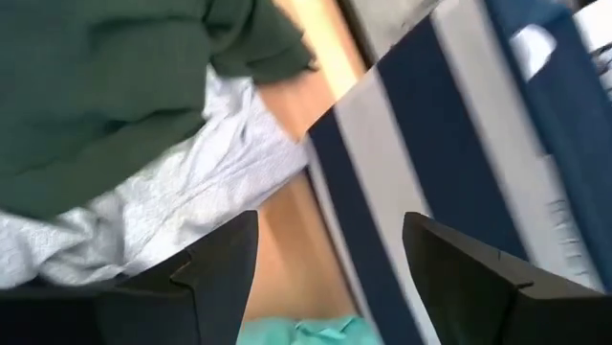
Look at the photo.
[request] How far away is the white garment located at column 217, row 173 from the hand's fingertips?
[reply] 200 mm.
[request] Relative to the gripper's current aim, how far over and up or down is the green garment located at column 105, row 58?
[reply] Left: 148 mm, then up: 55 mm.
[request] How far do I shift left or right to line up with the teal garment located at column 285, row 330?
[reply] Left: 28 mm.
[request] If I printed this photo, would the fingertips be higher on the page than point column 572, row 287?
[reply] Yes.
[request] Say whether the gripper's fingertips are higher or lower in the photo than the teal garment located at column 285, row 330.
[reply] Higher.
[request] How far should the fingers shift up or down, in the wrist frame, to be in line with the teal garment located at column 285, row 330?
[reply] Down: 172 mm.
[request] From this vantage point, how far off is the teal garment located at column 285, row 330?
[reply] 277 mm.
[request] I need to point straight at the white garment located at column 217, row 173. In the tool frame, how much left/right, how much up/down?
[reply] Left: 91 mm, then down: 46 mm.
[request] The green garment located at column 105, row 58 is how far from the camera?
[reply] 213 mm.
